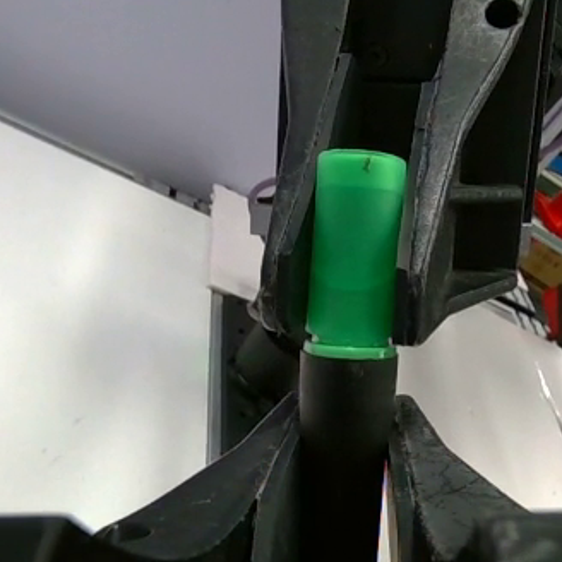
Operator: Longest visible extent of the green cap? (in millimetres)
Robot: 33mm.
Operator: Give me the depth of the green cap. (in millimetres)
Robot: 104mm.
Operator: Please work out how wide the green cap is. (in millimetres)
Robot: 13mm.
